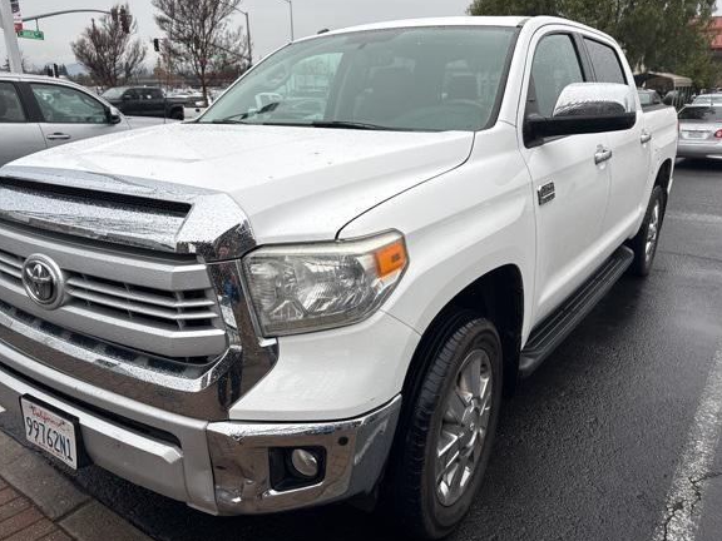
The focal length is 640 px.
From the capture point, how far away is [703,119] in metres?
13.7

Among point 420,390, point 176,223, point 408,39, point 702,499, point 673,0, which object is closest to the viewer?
point 176,223

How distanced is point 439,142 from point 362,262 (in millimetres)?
779

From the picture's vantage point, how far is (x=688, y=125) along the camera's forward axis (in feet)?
44.9

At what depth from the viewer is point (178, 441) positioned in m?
1.77

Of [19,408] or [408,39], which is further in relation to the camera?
[408,39]

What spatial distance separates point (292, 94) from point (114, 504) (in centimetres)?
206

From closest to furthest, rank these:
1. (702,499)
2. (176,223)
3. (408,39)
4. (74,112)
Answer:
(176,223), (702,499), (408,39), (74,112)

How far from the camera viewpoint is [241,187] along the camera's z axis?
1.76 m

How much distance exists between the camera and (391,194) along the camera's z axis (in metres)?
1.96

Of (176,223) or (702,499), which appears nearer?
(176,223)

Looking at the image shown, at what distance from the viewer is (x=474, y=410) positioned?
2399mm

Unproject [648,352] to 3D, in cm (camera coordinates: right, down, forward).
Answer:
(186, 53, 411)

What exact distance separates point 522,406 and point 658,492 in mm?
866

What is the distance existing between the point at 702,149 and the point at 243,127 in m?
13.2

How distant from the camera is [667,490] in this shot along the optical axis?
2672mm

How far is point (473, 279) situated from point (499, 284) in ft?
1.52

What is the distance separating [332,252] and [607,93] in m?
1.62

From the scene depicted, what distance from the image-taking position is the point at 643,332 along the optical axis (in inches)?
175

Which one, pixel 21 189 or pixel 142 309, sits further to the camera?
pixel 21 189

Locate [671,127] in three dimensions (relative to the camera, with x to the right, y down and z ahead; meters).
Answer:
(2.65, -1.22, 5.44)

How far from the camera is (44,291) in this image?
1.98m

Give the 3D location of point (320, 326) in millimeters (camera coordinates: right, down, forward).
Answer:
(-109, 150, 1726)
